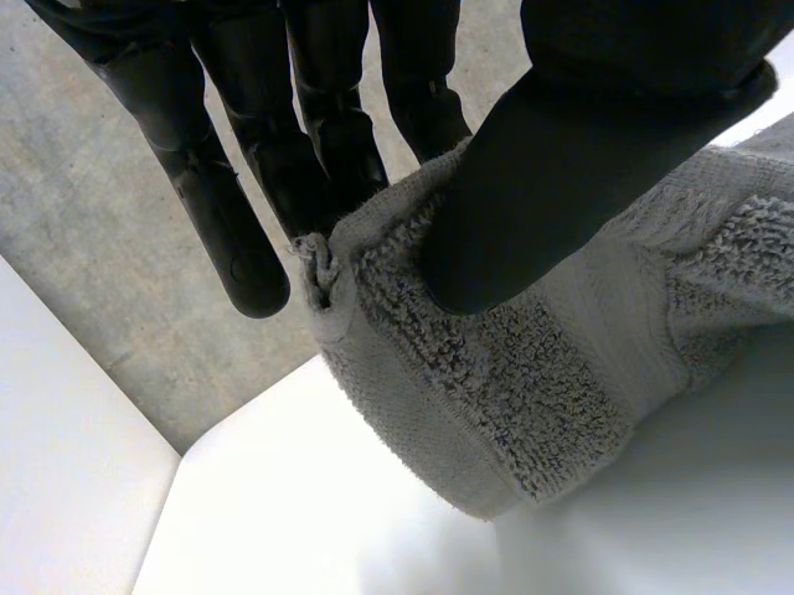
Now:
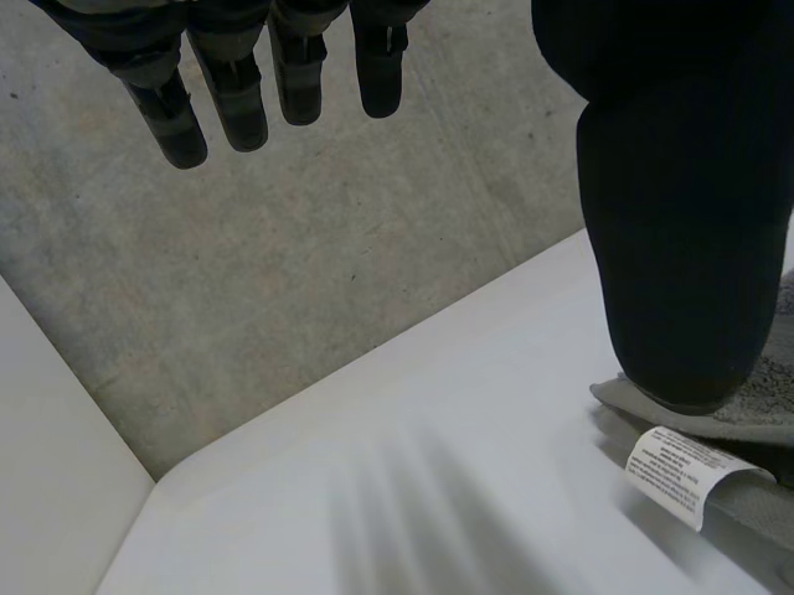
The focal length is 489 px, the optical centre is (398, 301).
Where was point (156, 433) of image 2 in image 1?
[177, 406]
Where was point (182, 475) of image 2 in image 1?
[210, 445]
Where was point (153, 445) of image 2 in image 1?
[174, 419]
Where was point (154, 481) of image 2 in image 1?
[179, 455]
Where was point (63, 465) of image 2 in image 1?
[91, 439]
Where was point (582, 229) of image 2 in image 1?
hidden
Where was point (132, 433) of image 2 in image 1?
[151, 408]
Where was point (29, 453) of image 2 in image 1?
[56, 427]
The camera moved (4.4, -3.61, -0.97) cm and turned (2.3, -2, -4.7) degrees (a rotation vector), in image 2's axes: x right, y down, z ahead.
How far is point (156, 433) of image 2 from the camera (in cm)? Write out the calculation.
Same point in image 1: (177, 406)
Lens distortion: small
Corrected for the turn = (177, 406) rotated by (-2.3, 2, 4.7) degrees = (187, 407)
Parallax in x = 187 - 156 = 31 px
Pixels from centre = 187 - 398 = -211 px
Depth = (focal length × move right - pixels from centre × move ahead) / parallax = (489 × 4.4 - (-211) × (-0.97)) / 31 = (2151.6 - 204.67) / 31 = 1946.93 / 31 = 62.8 cm
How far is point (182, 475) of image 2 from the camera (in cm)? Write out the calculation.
Same point in image 1: (210, 445)
Lens distortion: small
Corrected for the turn = (210, 445) rotated by (-2.3, 2, 4.7) degrees = (215, 449)
Parallax in x = 215 - 182 = 33 px
Pixels from centre = 215 - 398 = -183 px
Depth = (focal length × move right - pixels from centre × move ahead) / parallax = (489 × 4.4 - (-183) × (-0.97)) / 33 = (2151.6 - 177.51) / 33 = 1974.09 / 33 = 59.8 cm
